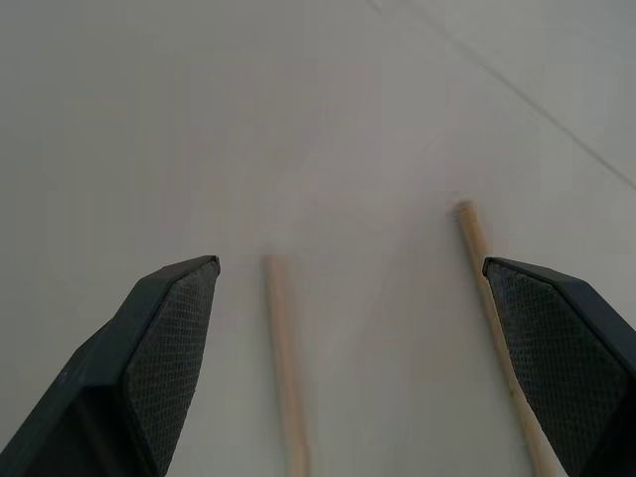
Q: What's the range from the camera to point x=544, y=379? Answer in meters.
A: 0.076 m, roughly.
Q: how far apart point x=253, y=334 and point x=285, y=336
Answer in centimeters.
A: Close to 1.2 cm.
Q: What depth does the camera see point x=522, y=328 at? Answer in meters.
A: Approximately 0.085 m.
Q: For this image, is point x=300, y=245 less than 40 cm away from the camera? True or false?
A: True
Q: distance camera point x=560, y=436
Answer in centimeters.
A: Its depth is about 7.1 cm.
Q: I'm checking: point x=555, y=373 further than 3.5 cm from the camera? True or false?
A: True
